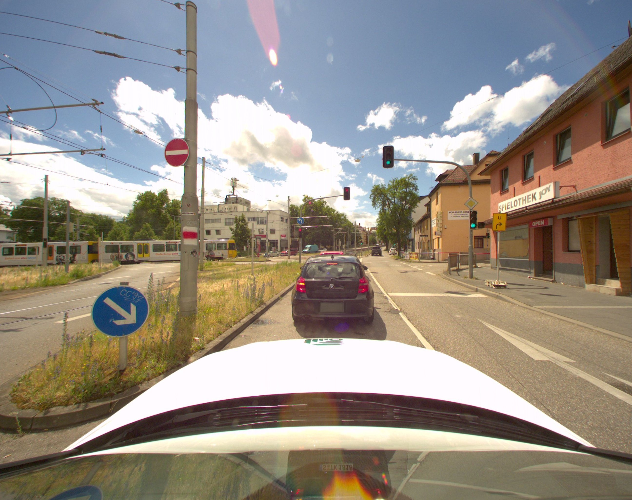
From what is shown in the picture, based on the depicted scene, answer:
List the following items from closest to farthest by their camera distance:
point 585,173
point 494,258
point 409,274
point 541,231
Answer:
point 585,173 → point 541,231 → point 409,274 → point 494,258

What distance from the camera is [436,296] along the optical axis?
759 cm

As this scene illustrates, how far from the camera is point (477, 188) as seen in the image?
25.6 metres

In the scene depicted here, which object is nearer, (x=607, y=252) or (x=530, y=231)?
(x=607, y=252)

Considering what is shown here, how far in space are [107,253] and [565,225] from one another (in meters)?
46.3

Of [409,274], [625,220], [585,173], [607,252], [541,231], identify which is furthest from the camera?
[409,274]

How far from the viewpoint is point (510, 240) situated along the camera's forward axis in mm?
13267

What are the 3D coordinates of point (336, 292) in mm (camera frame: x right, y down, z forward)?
(301, 812, 4453)

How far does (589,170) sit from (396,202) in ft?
97.3

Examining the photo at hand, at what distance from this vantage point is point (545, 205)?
9305mm

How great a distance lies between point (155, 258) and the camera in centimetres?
3531

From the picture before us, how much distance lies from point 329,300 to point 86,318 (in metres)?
5.68

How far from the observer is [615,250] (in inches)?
277

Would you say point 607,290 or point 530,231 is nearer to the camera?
point 607,290

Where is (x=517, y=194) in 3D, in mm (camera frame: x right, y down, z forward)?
(10371, -2788, 12440)

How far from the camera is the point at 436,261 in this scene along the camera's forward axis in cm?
2496

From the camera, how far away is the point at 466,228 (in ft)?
84.6

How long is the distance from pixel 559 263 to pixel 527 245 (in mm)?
2323

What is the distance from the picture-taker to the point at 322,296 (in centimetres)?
439

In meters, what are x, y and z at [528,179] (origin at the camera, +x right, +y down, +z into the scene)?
(10.10, -3.32, 11.47)

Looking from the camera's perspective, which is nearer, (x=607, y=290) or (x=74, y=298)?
(x=607, y=290)

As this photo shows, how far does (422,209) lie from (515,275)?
3856 centimetres

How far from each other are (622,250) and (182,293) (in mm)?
12000
